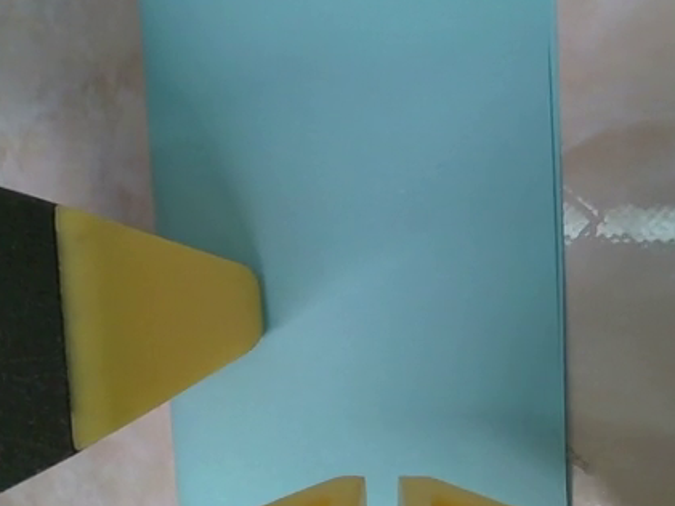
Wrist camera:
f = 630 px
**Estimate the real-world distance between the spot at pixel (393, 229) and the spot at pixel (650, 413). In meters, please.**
0.056 meters

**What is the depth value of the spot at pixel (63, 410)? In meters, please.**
0.086 meters

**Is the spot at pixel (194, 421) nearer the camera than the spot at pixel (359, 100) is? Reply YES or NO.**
NO

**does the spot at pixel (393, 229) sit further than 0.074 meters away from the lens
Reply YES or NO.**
YES

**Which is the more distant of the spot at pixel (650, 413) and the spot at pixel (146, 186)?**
The spot at pixel (146, 186)

